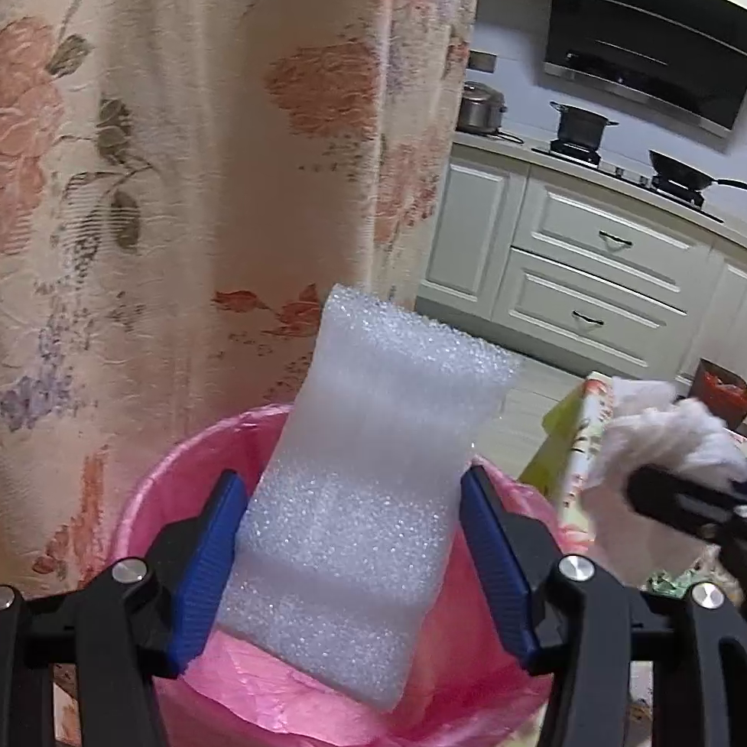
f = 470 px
[request] Any idea how wide the white foam block is? Answer in millimetres.
[reply] 49 millimeters
[request] What depth does the camera see the white foam block at? Answer in millimetres.
[reply] 107 millimeters
